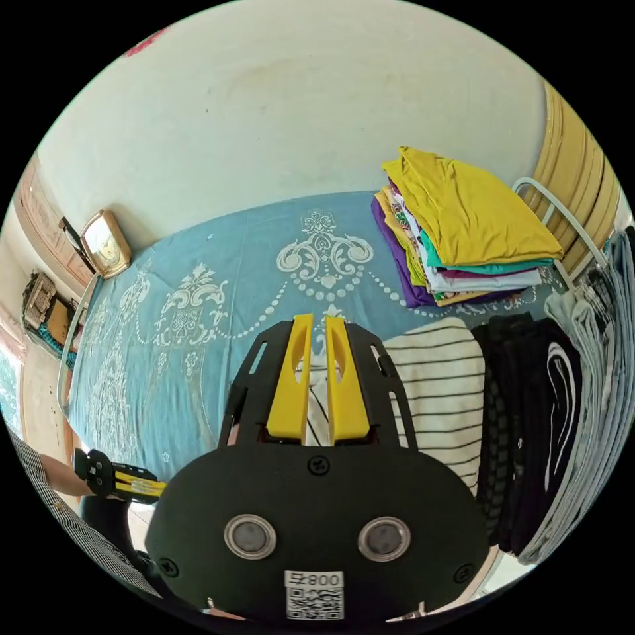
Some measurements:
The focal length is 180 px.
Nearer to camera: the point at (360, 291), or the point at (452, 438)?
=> Closer: the point at (452, 438)
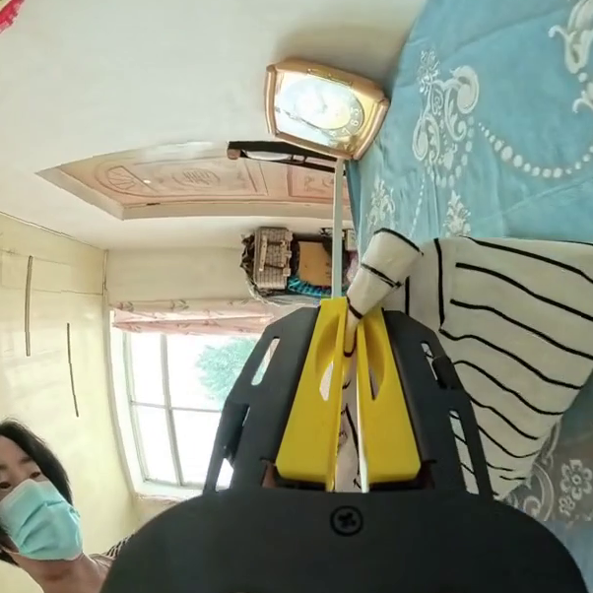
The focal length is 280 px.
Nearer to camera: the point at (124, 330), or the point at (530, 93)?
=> Closer: the point at (530, 93)
